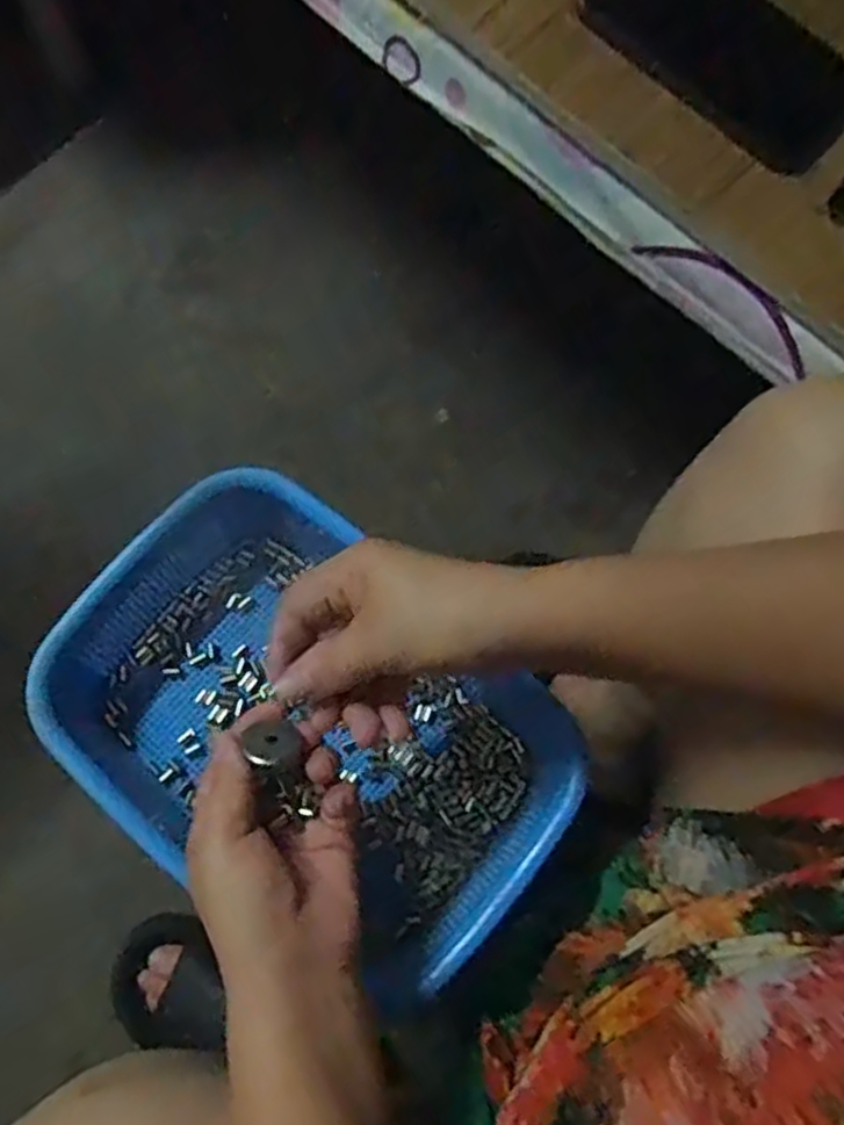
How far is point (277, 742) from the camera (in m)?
0.392
